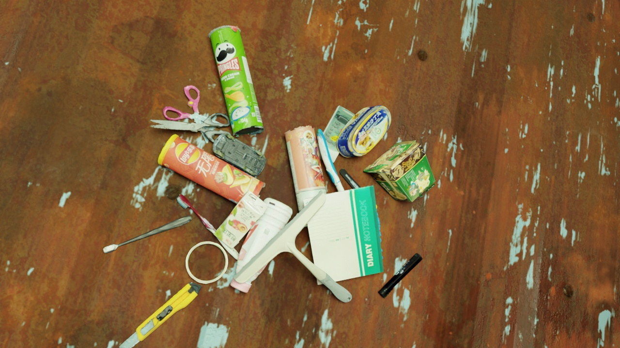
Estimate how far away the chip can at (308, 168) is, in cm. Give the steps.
Opposite edges: (298, 126), (312, 199)
True span parallel to the image plane ≈ 16.3 cm
Apparent span = √((312 - 298)² + (199 - 126)²) = 74 px
Focal length ≈ 440 px
Depth = focal length × true span / apparent span = 440 × 16.3 / 74 = 96.9 cm
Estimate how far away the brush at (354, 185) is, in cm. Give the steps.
Opposite edges: (317, 141), (379, 235)
True span parallel to the image plane ≈ 25.1 cm
Apparent span = √((379 - 317)² + (235 - 141)²) = 113 px
Depth = focal length × true span / apparent span = 440 × 25.1 / 113 = 97.7 cm
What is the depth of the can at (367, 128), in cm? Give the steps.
Opposite edges: (385, 107), (342, 155)
True span parallel to the image plane ≈ 15.2 cm
Apparent span = √((385 - 342)² + (155 - 107)²) = 64 px
Depth = focal length × true span / apparent span = 440 × 15.2 / 64 = 104.5 cm
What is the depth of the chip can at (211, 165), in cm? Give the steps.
Opposite edges: (164, 143), (258, 195)
True span parallel to the image plane ≈ 22.4 cm
Apparent span = √((258 - 164)² + (195 - 143)²) = 107 px
Depth = focal length × true span / apparent span = 440 × 22.4 / 107 = 92.1 cm
